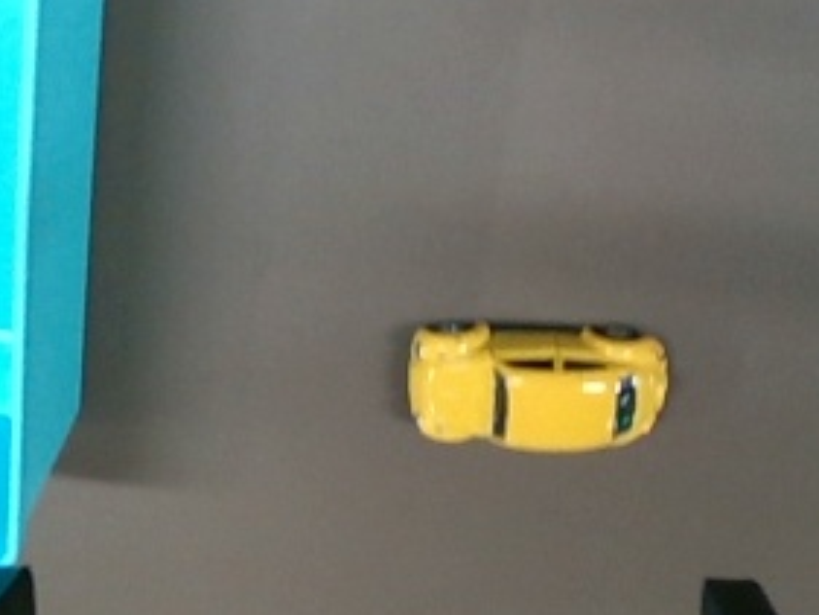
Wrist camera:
**Not the length, the width: how wide is the yellow beetle car at pixel x=531, y=389?**
49 mm.

**wondering how long the yellow beetle car at pixel x=531, y=389 is**
104 mm.

